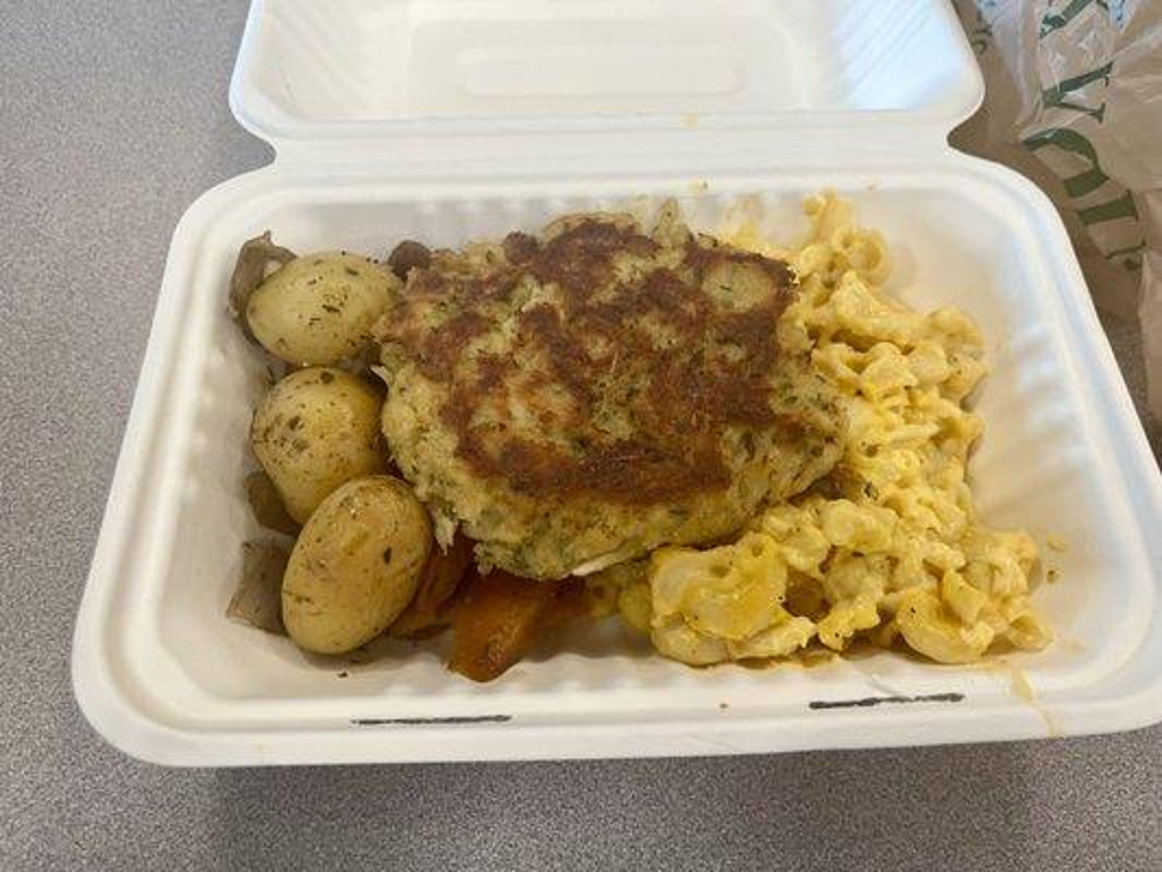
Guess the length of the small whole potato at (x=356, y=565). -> 1.6in.
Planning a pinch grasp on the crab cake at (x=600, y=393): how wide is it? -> 3.8in.
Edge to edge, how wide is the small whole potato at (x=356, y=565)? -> 1.0in.
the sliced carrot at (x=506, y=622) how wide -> 0.8in.
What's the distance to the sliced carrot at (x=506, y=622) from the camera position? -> 11.6in.
